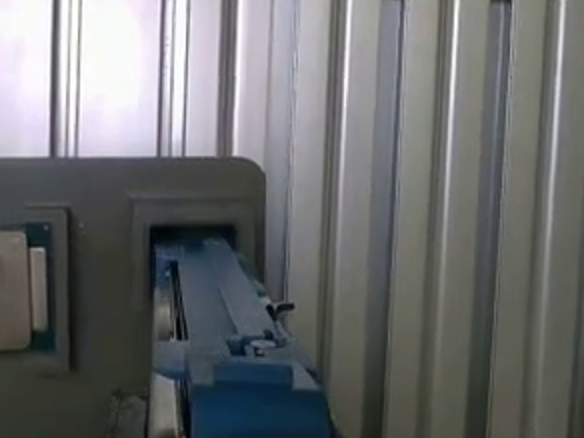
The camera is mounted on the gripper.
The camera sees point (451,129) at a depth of 0.304 meters.
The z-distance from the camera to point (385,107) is 0.299 meters.
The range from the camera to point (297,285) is 0.299 meters.
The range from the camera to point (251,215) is 0.278 meters.
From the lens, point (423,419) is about 0.314 meters away.
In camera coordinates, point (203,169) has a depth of 0.281 meters.
